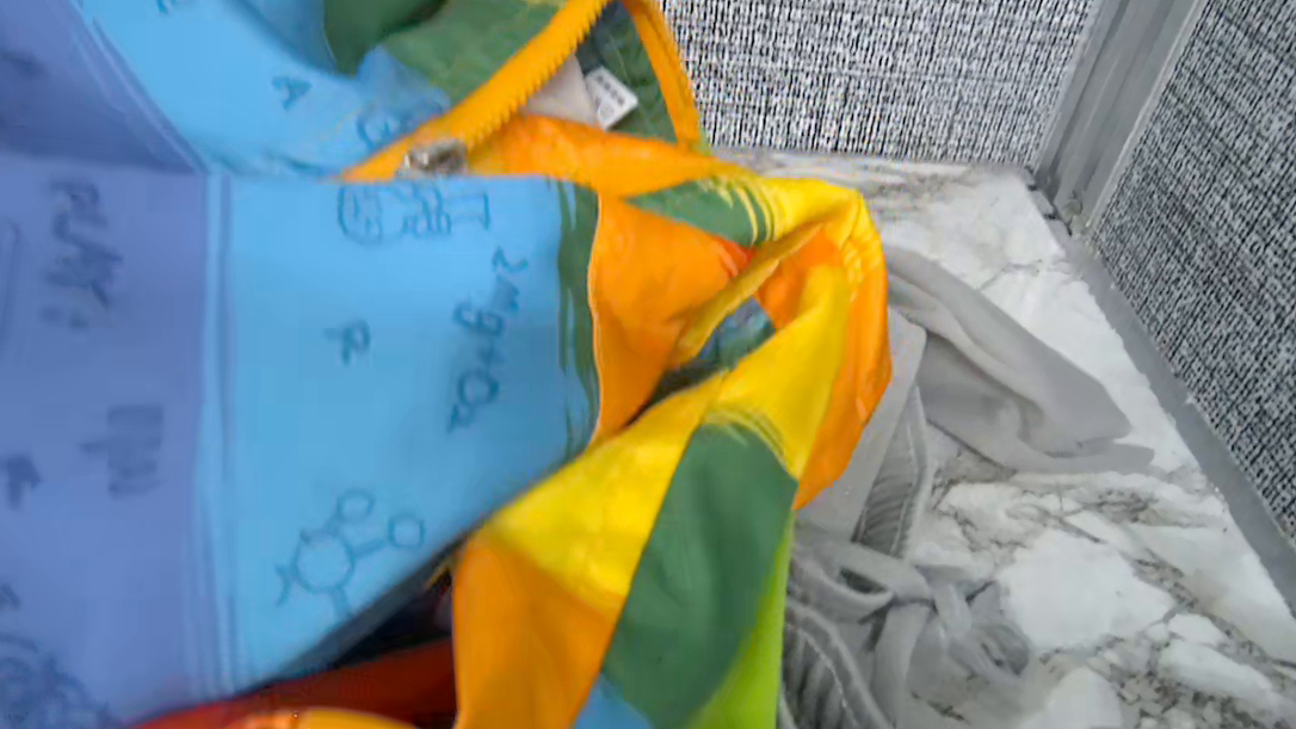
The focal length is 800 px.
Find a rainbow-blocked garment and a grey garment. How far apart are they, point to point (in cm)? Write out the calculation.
Rainbow-blocked garment: pixel (125, 319), depth ≈ 11.0 cm
Grey garment: pixel (1008, 394), depth ≈ 29.8 cm
Gap across the image ≈ 19.8 cm
Depth gap = 29.8 − 11.0 = 18.8 cm
Straight-line distance = √(gap across the image² + depth gap²) = √(19.8² + 18.8²) = 27.3 cm
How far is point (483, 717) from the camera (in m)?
0.11
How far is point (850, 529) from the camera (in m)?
0.24
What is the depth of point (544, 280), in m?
0.14
